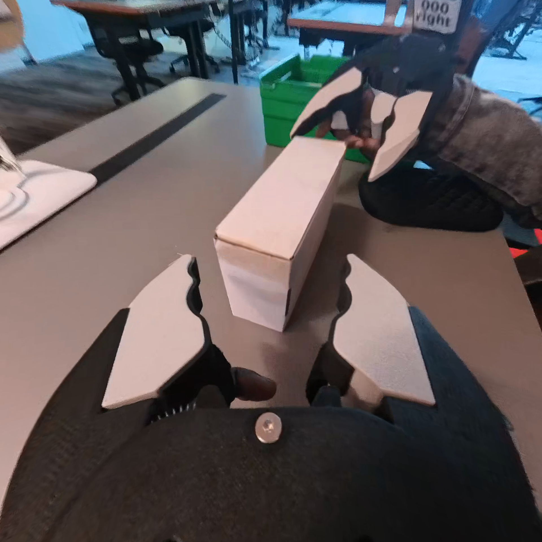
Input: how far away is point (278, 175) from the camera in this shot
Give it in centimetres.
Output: 18.1
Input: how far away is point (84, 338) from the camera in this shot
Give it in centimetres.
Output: 20.4
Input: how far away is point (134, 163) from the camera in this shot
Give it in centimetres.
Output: 38.7
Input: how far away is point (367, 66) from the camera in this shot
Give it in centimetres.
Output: 23.0
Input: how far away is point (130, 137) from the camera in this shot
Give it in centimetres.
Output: 44.4
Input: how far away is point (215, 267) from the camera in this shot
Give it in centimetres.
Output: 25.6
